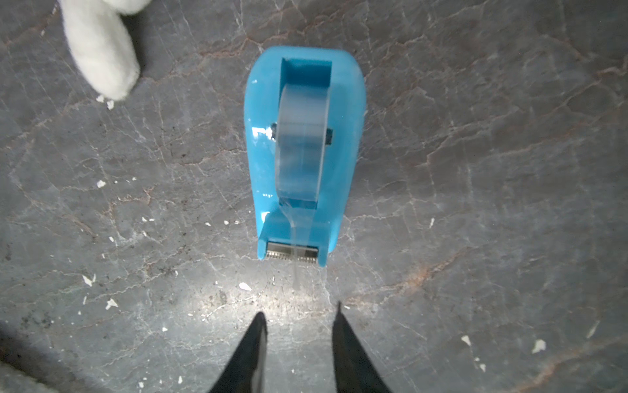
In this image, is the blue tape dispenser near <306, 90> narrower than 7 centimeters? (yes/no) yes
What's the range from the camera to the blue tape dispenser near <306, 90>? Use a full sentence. The blue tape dispenser near <306, 90> lies at roughly 9.1 centimeters from the camera.
